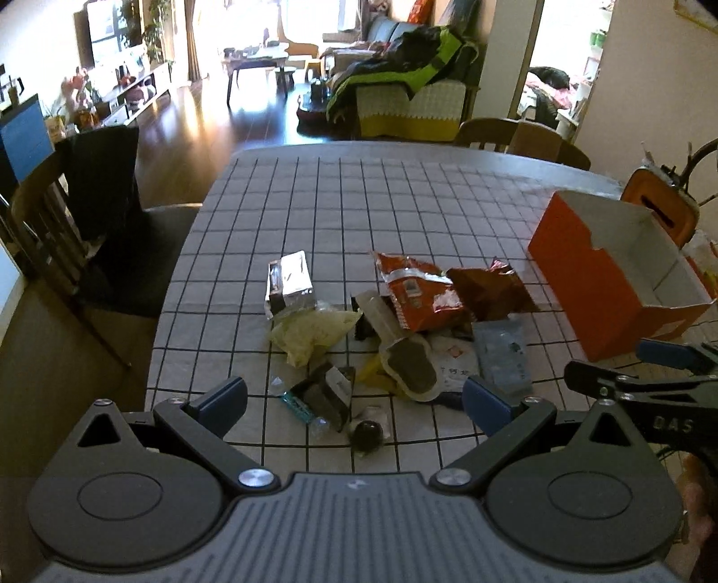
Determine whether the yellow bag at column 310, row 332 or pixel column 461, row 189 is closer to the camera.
the yellow bag at column 310, row 332
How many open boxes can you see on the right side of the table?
There is one open box there.
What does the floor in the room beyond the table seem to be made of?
It seems to be made of dark, shiny wood or a wood-look laminate.
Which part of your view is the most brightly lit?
The far end of the room by the windows is the brightest, and looks washed out.
